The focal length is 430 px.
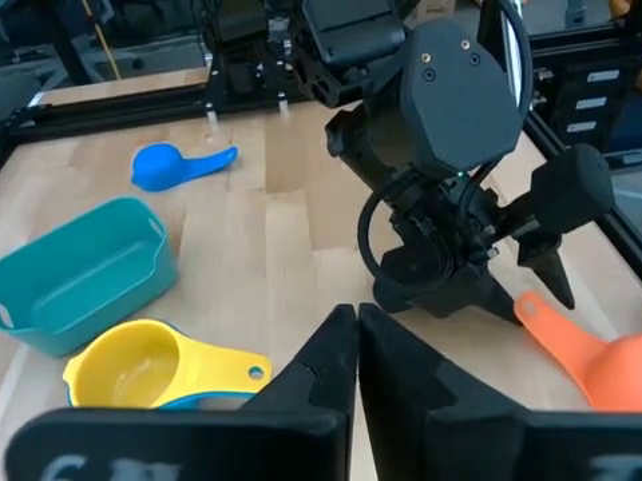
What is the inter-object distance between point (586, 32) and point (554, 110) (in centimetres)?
12.2

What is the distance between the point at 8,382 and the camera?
36.6 centimetres

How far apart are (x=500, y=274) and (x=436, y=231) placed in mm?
138

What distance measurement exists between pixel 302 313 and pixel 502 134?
23.1 cm

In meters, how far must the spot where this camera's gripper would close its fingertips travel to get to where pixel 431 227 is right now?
0.207

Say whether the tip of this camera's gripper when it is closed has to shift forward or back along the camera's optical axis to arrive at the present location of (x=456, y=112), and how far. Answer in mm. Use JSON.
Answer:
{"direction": "forward", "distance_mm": 116}

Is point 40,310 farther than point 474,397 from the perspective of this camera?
Yes

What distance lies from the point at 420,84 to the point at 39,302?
40.5cm

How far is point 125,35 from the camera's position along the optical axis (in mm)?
3161

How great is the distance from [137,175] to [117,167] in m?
0.074

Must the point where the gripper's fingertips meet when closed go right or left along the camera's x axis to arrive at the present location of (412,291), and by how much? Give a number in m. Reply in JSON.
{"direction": "right", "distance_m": 0.055}

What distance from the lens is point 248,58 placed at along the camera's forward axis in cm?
61.9

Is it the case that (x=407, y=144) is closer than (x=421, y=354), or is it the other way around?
(x=421, y=354)

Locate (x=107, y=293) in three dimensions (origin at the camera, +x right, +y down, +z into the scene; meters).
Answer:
(-0.212, 0.052, 0.423)

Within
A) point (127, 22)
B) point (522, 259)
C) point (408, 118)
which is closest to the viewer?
point (408, 118)

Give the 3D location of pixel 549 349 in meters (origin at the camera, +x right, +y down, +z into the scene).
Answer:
(0.179, 0.086, 0.340)

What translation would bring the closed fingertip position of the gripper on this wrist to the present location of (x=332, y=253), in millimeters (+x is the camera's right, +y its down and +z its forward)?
(3, -7, 328)

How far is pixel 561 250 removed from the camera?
41.3 cm

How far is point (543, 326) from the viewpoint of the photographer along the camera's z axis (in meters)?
0.349

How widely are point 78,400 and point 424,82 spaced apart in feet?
0.987

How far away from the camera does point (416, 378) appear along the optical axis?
67 mm

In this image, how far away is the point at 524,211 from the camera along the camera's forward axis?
294 mm

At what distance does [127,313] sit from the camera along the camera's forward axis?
395mm

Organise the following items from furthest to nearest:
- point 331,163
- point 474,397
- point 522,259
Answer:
point 331,163 → point 522,259 → point 474,397

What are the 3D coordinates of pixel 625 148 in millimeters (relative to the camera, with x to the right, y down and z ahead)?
(719, -217, 1031)

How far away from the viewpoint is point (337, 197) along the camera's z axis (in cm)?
49.7

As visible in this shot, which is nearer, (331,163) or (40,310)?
(40,310)
